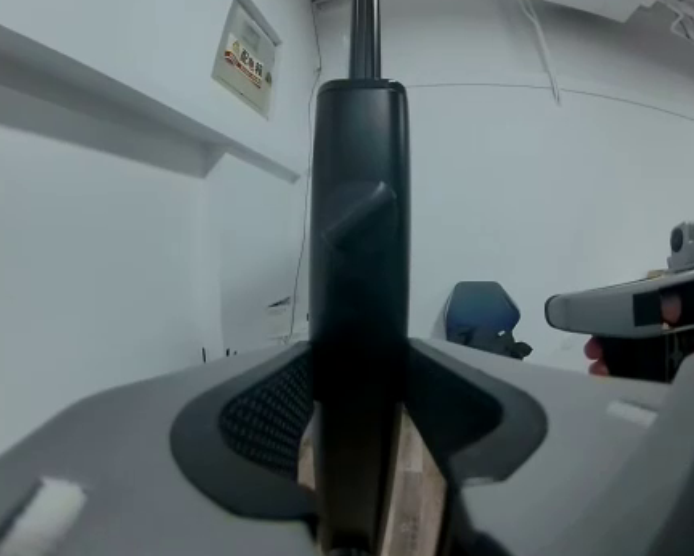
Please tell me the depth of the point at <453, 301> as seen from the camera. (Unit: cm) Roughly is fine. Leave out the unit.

133

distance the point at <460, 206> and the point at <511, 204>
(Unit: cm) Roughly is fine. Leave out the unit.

35

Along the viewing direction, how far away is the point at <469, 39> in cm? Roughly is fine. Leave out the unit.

111

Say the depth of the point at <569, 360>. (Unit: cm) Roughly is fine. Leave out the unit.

136

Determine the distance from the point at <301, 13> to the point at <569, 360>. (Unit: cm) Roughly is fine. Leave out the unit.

320

